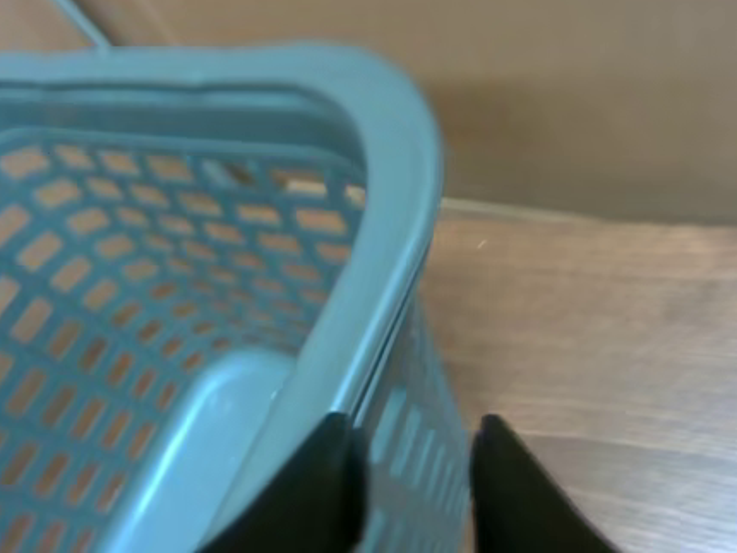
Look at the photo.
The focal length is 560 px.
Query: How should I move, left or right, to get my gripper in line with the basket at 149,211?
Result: Left.
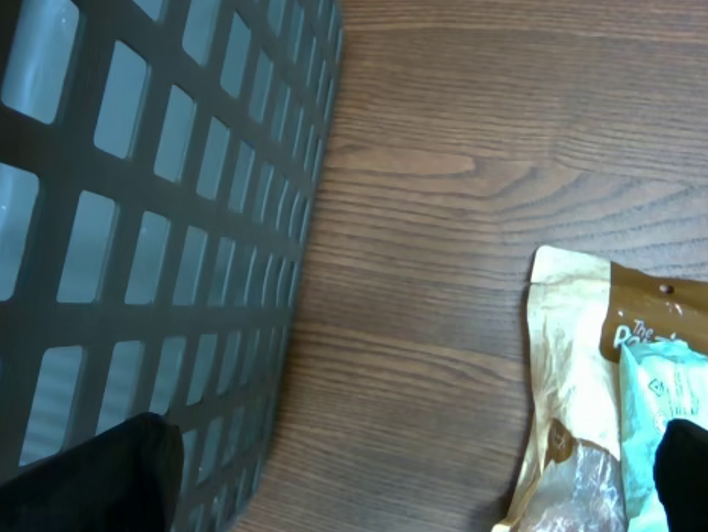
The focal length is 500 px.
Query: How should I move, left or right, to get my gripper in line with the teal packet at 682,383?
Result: Right.
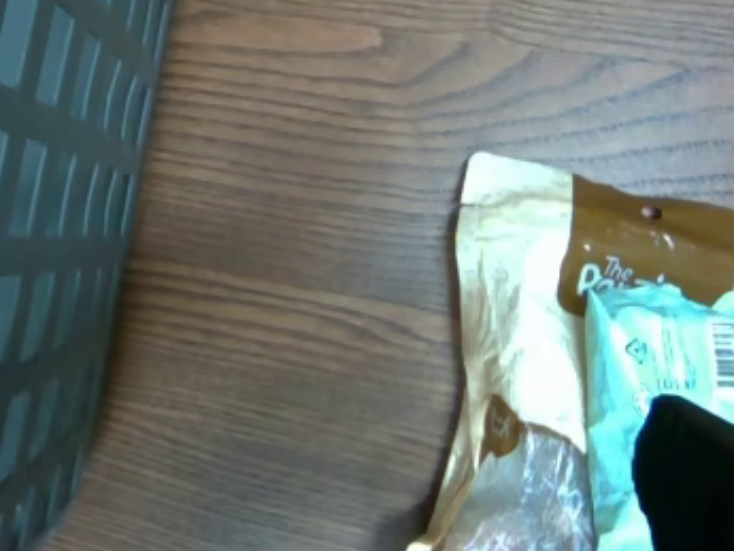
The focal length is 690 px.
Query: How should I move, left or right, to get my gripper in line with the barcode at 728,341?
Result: Right.
